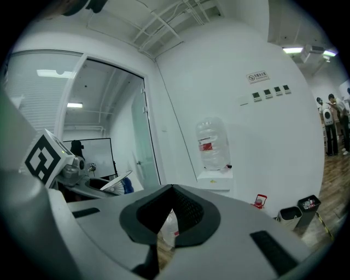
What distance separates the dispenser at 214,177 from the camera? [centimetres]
~60.8 cm

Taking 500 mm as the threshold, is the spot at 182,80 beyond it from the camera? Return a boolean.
true

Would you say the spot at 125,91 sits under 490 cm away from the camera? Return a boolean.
true

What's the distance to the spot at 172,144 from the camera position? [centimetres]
~115.5 cm

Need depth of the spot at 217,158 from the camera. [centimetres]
~62.2 cm

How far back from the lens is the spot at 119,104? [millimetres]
~2373 mm

